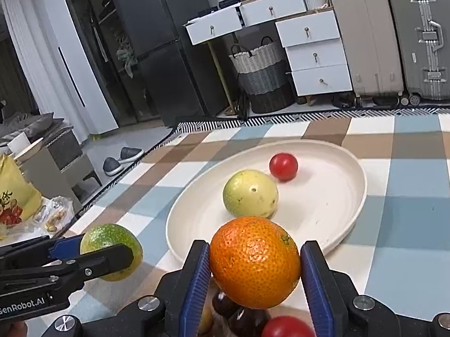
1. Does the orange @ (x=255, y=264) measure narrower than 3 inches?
yes
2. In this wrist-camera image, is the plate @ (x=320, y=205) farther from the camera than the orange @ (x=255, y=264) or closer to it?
farther
